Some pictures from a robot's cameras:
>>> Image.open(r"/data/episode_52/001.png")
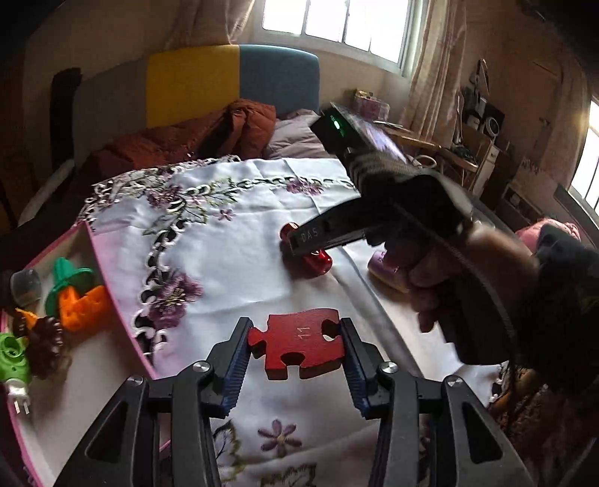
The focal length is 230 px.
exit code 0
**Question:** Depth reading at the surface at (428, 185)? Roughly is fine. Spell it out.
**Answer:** One hundred millimetres.

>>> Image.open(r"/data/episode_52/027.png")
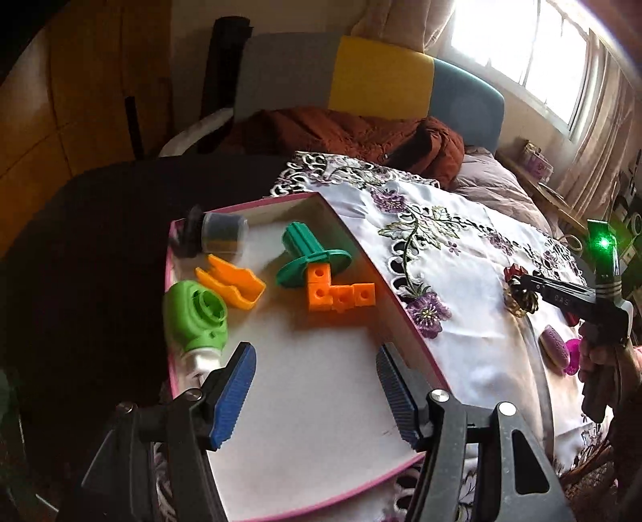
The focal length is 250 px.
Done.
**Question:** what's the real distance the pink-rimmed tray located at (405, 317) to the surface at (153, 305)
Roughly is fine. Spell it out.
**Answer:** Two hundred thirty-nine millimetres.

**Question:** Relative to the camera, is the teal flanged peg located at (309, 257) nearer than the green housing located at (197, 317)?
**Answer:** No.

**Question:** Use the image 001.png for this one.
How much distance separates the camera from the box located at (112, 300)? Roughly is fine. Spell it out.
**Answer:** One hundred forty-four millimetres.

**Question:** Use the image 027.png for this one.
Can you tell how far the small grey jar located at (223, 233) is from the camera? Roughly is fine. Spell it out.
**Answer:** Two hundred thirty-one millimetres.

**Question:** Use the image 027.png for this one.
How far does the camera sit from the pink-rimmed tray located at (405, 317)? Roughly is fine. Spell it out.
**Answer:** One hundred ninety-five millimetres.

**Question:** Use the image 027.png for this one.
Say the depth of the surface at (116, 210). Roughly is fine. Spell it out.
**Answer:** Three hundred four millimetres.

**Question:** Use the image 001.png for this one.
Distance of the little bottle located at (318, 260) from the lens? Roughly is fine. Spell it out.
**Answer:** Two hundred thirty-three millimetres.

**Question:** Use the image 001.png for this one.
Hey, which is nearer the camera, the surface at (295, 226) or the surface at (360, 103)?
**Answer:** The surface at (295, 226).

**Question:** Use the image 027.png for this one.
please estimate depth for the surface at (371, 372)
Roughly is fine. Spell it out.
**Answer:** One hundred ninety-one millimetres.

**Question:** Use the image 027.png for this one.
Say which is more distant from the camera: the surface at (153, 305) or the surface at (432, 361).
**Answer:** The surface at (153, 305).

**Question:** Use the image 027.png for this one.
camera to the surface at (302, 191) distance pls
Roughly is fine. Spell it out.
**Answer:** Three hundred fifty-five millimetres.

